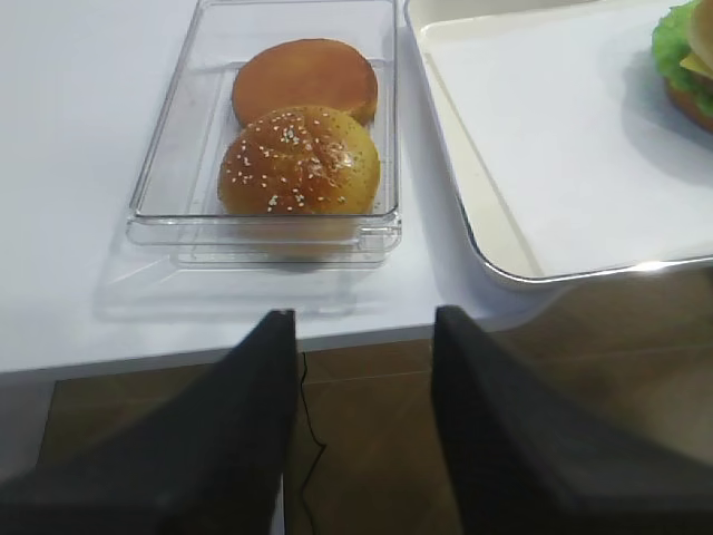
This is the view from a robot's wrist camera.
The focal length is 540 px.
**distance from camera to point column 70, row 358, in meters? Reply in plain English.**
From the viewpoint of this photo, point column 70, row 358 is 0.281 metres away.

**Depth to point column 593, row 405, please. Give it in meters. Reply in plain English.**
The camera is separated from point column 593, row 405 by 1.033 metres.

**Point column 248, row 56 vs point column 671, row 147: is the first one farther from the camera?**
Yes

